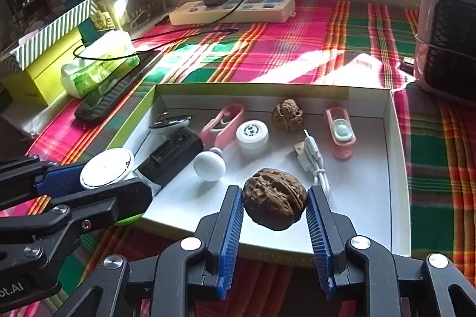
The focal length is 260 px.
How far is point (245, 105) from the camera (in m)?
0.26
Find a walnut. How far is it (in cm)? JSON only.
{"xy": [274, 198], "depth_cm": 10.7}
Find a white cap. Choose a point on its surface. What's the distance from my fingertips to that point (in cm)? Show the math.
Where the fingertips would meet: pixel (274, 199), depth ~ 12.9 cm
White cap: pixel (253, 132), depth ~ 21.8 cm
Forward = object depth - fingertip depth = 21.8 - 12.9 = 8.9 cm
Right of the fingertips ~ -1.6 cm
Down from the fingertips ~ -3.2 cm
Straight-line distance = sqrt(forward**2 + right**2 + down**2) = sqrt(8.9**2 + (-1.6)**2 + (-3.2)**2) = 9.6 cm
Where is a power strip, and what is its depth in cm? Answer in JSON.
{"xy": [272, 9], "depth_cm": 41.0}
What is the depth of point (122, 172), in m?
0.12
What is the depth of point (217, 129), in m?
0.23
